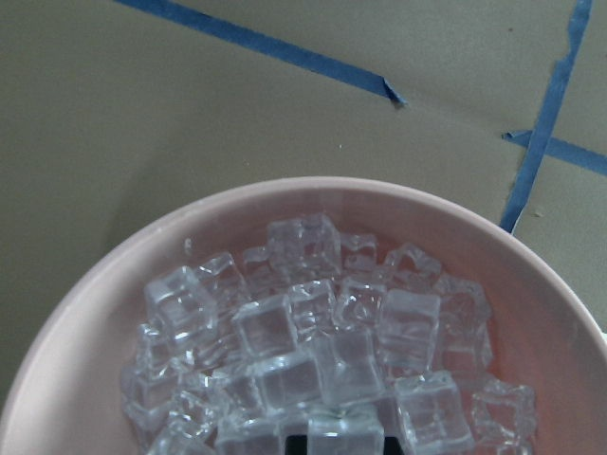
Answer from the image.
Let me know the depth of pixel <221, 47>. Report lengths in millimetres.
237

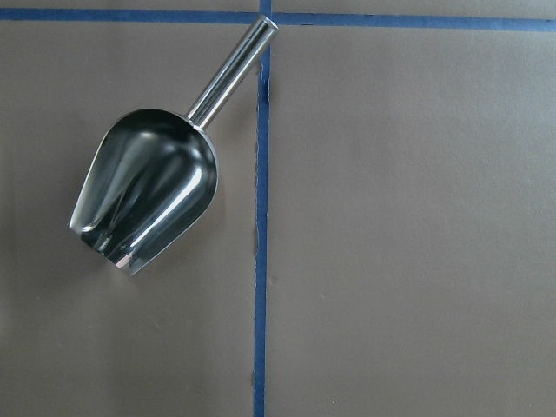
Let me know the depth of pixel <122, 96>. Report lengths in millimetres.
349

